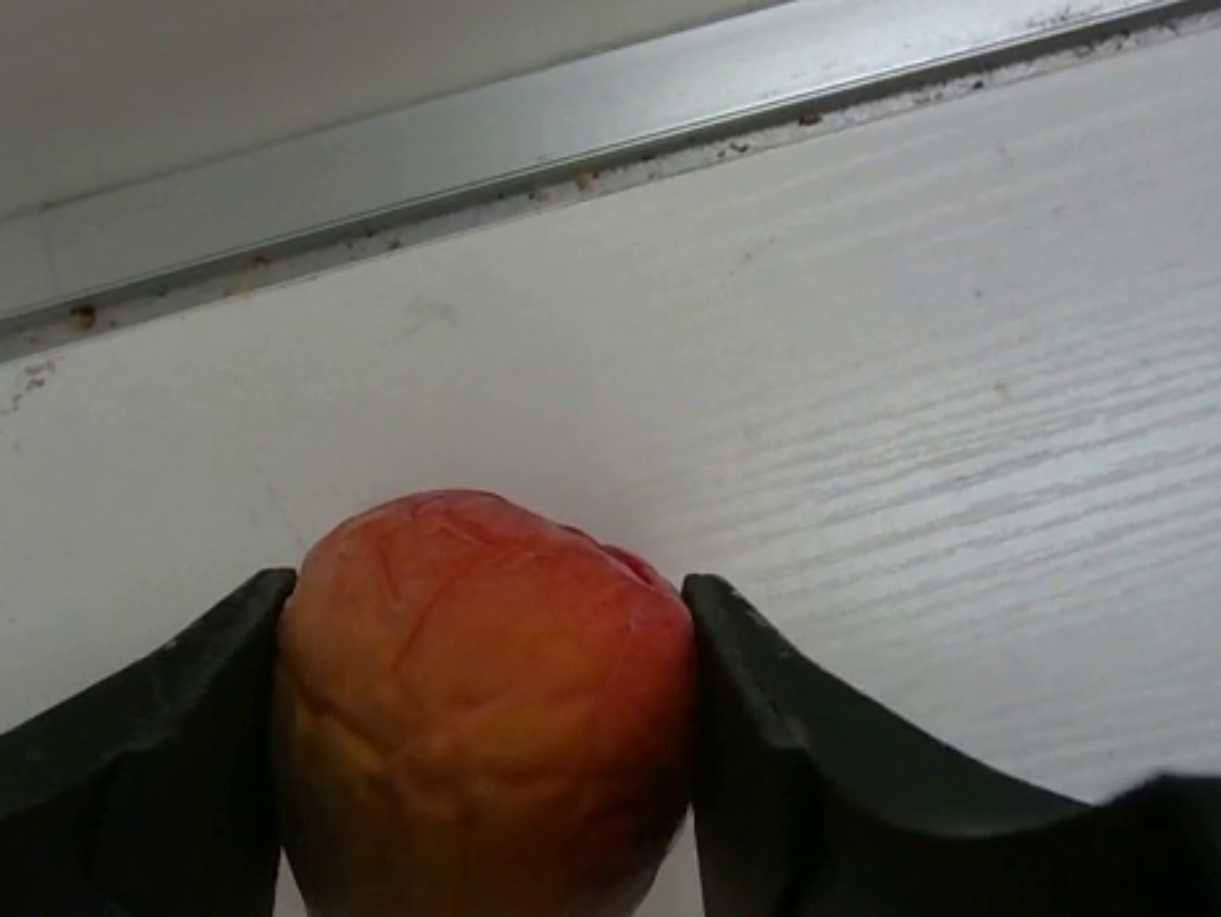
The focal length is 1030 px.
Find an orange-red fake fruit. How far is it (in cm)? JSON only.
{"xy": [483, 787], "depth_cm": 10.7}
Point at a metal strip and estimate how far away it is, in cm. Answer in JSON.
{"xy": [575, 119], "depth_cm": 18.6}
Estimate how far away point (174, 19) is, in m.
0.190
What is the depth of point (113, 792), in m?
0.081
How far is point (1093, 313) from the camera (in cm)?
17.2
